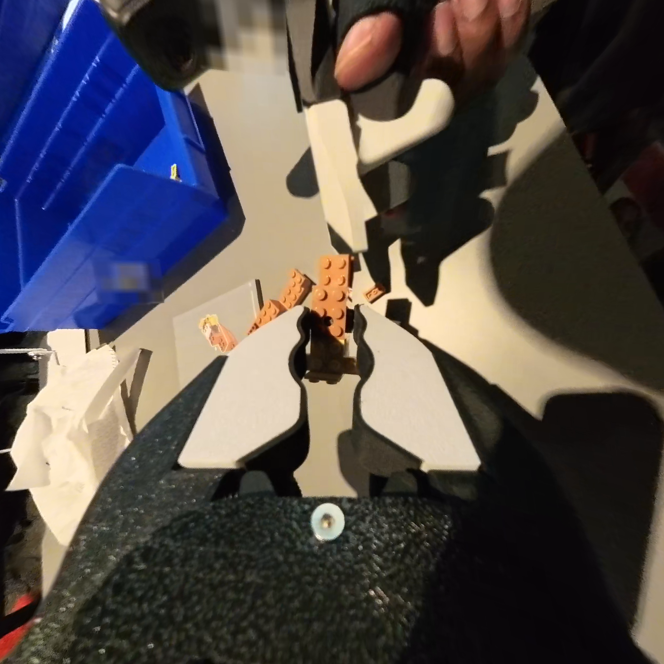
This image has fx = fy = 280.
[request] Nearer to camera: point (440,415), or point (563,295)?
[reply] point (440,415)
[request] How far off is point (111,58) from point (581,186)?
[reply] around 44.1 centimetres
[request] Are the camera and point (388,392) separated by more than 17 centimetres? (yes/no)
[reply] no
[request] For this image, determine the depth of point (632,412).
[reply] around 13.9 centimetres
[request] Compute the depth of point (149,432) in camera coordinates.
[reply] around 6.8 centimetres
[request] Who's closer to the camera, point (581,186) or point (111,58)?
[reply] point (581,186)
